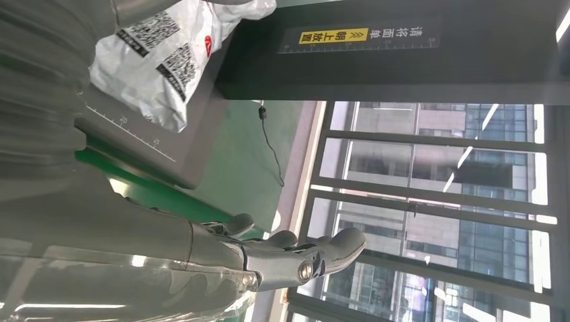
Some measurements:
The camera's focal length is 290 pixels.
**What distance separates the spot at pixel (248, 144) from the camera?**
Close to 56.4 centimetres.

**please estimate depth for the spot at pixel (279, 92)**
38.2 centimetres from the camera.

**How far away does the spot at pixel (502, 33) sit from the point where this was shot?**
Around 29.1 centimetres.

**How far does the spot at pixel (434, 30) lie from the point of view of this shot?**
Depth: 31.9 centimetres.

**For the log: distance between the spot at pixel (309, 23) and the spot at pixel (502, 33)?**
Looks like 21.9 centimetres.

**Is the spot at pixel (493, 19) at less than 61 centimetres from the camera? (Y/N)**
Y

